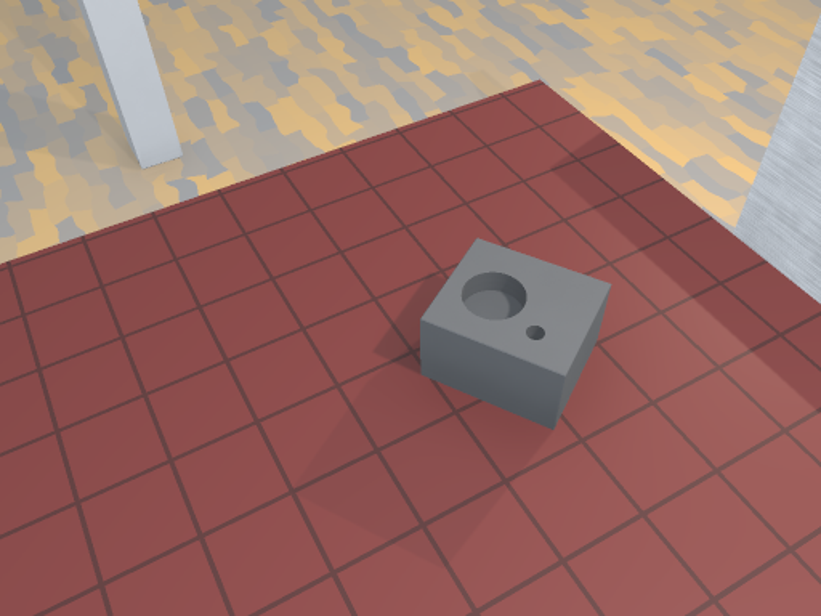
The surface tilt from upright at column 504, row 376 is 0°.
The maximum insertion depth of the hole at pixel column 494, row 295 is 13 mm.
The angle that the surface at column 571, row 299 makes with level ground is 0°.
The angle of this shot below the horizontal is 48°.
